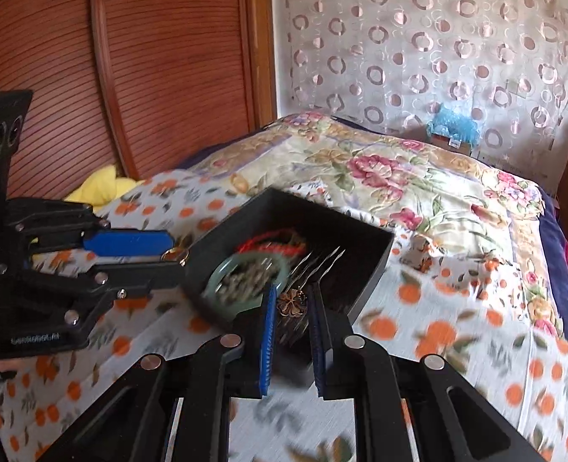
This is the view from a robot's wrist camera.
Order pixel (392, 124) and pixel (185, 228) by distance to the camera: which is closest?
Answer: pixel (185, 228)
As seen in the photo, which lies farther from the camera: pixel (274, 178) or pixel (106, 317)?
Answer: pixel (274, 178)
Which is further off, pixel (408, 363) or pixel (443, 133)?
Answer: pixel (443, 133)
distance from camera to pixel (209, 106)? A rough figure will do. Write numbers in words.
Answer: one hundred three centimetres
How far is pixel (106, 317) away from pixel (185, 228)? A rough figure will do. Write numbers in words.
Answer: fourteen centimetres
